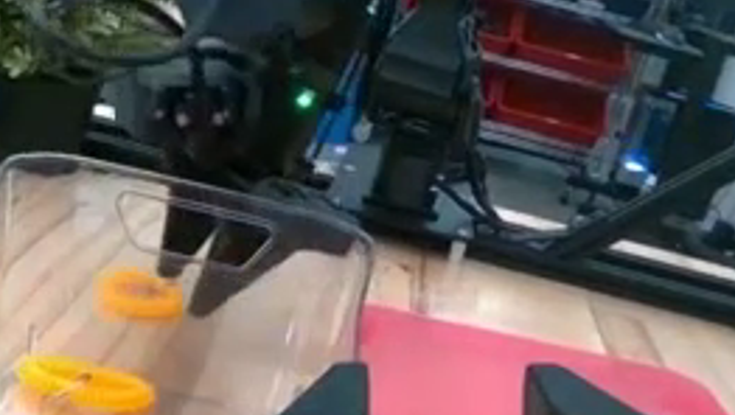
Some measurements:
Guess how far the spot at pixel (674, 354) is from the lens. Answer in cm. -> It's 70.7 cm away.
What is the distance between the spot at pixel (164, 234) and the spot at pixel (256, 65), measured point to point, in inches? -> Best guess: 3.7 in.
